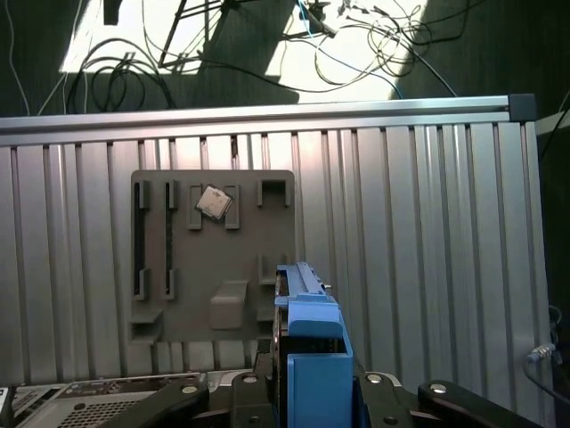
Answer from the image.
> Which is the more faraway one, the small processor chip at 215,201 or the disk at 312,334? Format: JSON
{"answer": "small processor chip"}
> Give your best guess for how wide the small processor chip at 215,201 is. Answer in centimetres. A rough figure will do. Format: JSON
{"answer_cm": 4}
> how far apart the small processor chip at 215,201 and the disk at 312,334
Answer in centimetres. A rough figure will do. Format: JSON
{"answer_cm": 34}
